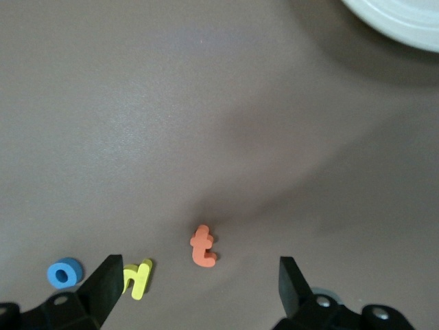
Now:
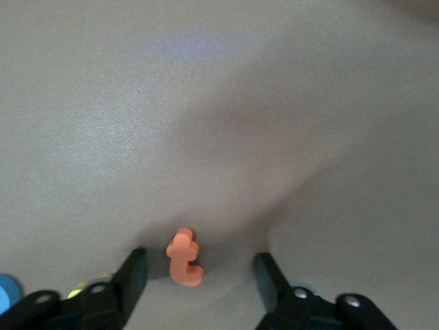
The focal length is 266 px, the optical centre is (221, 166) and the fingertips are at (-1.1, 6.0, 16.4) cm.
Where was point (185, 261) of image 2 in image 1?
[203, 249]
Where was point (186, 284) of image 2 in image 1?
[204, 265]
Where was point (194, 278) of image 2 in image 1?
[210, 261]
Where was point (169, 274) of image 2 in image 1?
[192, 257]
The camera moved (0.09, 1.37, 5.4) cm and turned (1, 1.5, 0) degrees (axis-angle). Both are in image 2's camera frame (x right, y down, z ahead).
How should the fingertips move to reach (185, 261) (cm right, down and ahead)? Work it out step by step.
Same point in image 1: (203, 249)
Lens distortion: small
With the camera's turn undone = (203, 249) rotated by (-1, -1.5, 0) degrees = (196, 254)
Parallax in x = 196 - 185 = 11 px
Pixels from centre = 196 - 221 = -25 px
Depth = (focal length × move right - pixels from centre × move ahead) / parallax = (266 × 0.09 - (-25) × 5.4) / 11 = (23.94 - (-135)) / 11 = 158.94 / 11 = 14.4 cm
Right of the camera = (x - centre x) × depth / focal length = (185 - 221) × 14.4 / 266 = -1.9 cm
Down from the camera = (y - centre y) × depth / focal length = (261 - 166) × 14.4 / 266 = 5.1 cm
Offset = (right, down, depth) - fingertips = (-1.9, 5.1, 14.4) - (-1.1, 6.0, 16.4) = (-0.8, -0.9, -2.0) cm
Between the fingers? yes
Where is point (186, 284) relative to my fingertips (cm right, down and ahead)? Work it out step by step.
Same point in image 1: (204, 265)
Lens distortion: small, but there's too little parallax to triangulate reliably
Estimated depth ≈ 14.4 cm
Right of the camera = (x - centre x) × depth / focal length = (186 - 221) × 14.4 / 266 = -1.9 cm
Down from the camera = (y - centre y) × depth / focal length = (284 - 166) × 14.4 / 266 = 6.4 cm
Offset = (right, down, depth) - fingertips = (-1.9, 6.4, 14.4) - (-1.1, 6.0, 16.4) = (-0.8, 0.4, -2.0) cm
Between the fingers? yes
